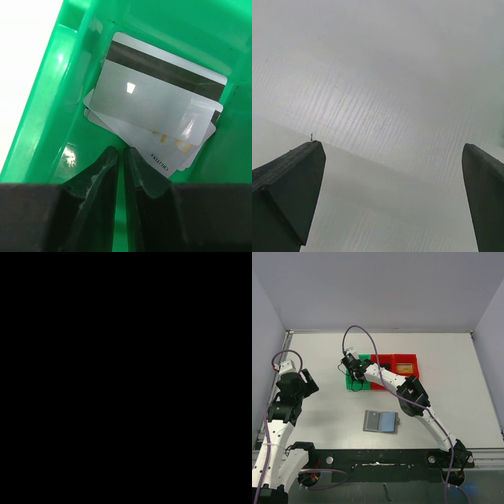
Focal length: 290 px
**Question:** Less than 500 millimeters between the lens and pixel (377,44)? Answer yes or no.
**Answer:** yes

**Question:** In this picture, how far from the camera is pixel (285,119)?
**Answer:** around 315 millimeters

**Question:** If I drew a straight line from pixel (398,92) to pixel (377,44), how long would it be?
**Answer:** around 61 millimeters

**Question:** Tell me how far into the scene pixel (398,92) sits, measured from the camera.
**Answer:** around 332 millimeters

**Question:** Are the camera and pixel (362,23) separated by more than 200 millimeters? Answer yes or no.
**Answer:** yes

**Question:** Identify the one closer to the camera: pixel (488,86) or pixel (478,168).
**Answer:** pixel (478,168)

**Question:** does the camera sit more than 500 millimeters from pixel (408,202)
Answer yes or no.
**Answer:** no

